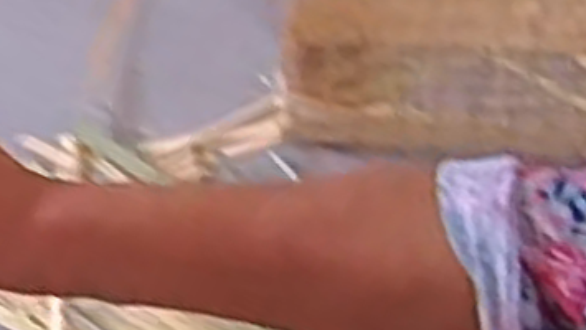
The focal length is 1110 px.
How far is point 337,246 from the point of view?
0.38 metres

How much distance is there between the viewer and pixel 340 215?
1.263ft

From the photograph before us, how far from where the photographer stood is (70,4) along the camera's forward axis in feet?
4.74

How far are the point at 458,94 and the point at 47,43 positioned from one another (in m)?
0.53

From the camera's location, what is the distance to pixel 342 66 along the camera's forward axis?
1354 mm

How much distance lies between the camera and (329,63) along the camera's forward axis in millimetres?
1351

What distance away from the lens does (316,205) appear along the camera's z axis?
386mm

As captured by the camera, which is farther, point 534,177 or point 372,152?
point 372,152

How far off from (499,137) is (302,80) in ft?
0.75

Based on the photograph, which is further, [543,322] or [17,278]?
[17,278]

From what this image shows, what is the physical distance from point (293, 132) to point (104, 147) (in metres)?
0.21

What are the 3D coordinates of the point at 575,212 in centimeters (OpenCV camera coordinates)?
(9.1, 1.5, 36.2)

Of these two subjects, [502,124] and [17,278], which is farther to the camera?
[502,124]

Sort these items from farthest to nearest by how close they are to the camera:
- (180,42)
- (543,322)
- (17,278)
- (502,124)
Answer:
(180,42) → (502,124) → (17,278) → (543,322)

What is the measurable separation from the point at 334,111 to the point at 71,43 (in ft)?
1.34

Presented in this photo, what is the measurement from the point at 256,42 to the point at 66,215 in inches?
41.05

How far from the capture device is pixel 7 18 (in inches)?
55.84

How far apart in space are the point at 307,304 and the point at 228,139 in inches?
33.27

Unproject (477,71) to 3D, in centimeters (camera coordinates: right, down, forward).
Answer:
(21.7, -11.0, 132.4)

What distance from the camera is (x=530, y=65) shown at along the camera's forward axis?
1.33 meters

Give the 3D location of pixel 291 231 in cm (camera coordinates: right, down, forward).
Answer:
(-0.1, 2.3, 38.4)

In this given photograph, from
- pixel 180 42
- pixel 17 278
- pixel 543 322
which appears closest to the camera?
pixel 543 322

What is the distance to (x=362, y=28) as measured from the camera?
134.9cm
